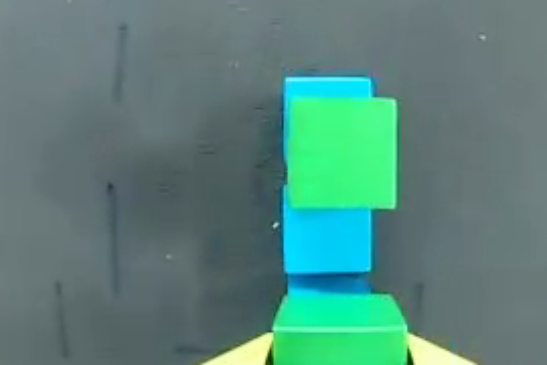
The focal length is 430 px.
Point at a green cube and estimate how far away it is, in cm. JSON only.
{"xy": [341, 149], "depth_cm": 11.4}
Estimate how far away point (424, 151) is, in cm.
17.7
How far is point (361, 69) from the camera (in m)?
0.175
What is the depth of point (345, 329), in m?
0.092
